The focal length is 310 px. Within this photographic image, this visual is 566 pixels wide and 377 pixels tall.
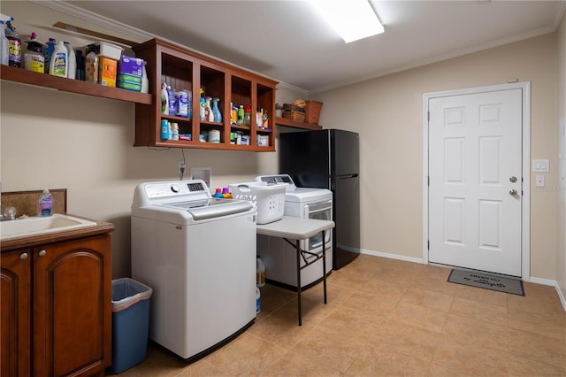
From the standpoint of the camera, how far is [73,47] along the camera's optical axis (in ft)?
6.66

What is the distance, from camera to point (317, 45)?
113 inches

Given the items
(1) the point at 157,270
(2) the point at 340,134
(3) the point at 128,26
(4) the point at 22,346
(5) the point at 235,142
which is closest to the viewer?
(4) the point at 22,346

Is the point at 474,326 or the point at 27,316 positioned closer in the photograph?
the point at 27,316

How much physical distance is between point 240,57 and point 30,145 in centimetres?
195

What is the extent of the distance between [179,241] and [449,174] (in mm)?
2998

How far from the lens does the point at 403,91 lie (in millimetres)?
3643

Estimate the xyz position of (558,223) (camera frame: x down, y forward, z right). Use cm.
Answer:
(32, 280, 252)

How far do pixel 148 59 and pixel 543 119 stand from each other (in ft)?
11.6

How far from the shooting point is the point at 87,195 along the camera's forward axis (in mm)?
2127

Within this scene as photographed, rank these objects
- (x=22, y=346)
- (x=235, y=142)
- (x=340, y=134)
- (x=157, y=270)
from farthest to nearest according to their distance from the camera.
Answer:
1. (x=340, y=134)
2. (x=235, y=142)
3. (x=157, y=270)
4. (x=22, y=346)

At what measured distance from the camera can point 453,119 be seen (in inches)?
133

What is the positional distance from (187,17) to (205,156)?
116cm

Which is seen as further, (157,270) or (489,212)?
(489,212)

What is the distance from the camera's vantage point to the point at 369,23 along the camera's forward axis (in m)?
2.47

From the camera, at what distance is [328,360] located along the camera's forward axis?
1.86 metres

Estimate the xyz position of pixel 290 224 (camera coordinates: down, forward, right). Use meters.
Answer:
(0.29, 2.46, 0.06)

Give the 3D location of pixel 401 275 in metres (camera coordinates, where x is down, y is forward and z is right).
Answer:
(0.93, 3.26, 1.26)

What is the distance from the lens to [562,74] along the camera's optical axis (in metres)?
2.54

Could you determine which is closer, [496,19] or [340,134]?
[496,19]

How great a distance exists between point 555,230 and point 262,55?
3.27 m

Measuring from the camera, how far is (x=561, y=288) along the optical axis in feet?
8.71

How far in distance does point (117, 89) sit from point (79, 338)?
1.47 meters
